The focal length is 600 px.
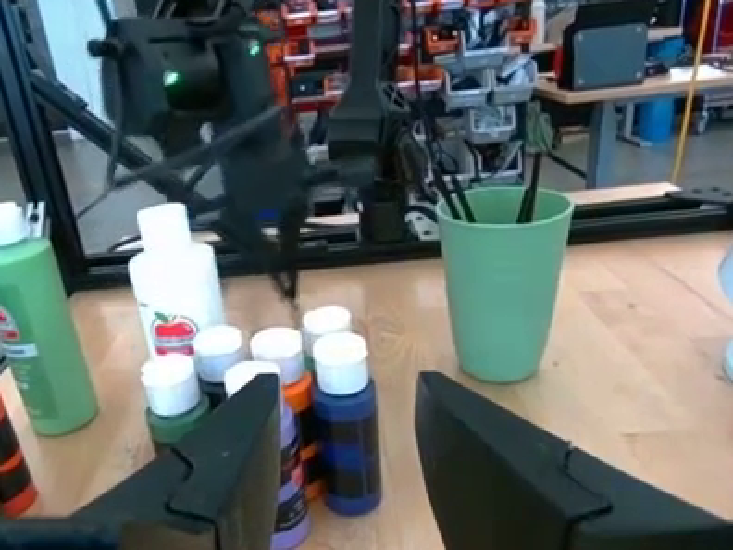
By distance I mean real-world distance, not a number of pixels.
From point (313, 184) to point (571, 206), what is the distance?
0.18 m

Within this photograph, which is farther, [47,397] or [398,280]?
[398,280]

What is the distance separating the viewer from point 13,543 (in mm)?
32

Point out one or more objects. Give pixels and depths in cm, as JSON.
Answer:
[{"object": "white bottle", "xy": [178, 291], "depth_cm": 31.5}]

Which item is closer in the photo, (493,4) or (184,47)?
(184,47)

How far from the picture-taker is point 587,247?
2.147 feet

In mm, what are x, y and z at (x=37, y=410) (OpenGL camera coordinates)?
(-229, -94, -390)

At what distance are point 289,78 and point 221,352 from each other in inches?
83.79

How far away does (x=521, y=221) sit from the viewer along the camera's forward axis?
41.2 centimetres

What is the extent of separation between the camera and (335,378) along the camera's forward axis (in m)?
0.29

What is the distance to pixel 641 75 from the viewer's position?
6.837 feet

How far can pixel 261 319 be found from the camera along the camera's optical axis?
55.1 cm

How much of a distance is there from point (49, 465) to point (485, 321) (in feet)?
1.00

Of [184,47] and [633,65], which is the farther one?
[633,65]

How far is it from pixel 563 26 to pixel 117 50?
2.01m

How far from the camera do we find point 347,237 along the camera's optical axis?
0.69 meters

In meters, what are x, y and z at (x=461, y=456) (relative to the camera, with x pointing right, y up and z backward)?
(0.013, -0.025, -0.085)

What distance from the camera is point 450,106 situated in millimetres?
2132
